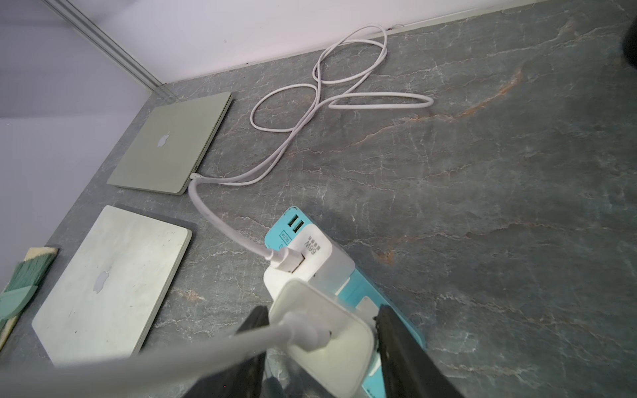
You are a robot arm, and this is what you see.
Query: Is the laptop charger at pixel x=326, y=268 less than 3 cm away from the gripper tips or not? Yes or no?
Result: no
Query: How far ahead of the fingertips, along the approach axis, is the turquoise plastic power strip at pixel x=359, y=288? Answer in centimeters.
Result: Estimated 6.1 cm.
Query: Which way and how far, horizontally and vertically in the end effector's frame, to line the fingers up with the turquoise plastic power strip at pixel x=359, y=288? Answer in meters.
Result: The sideways and vertical offset from the gripper's axis to the turquoise plastic power strip at pixel x=359, y=288 is 0.030 m right and 0.049 m down.
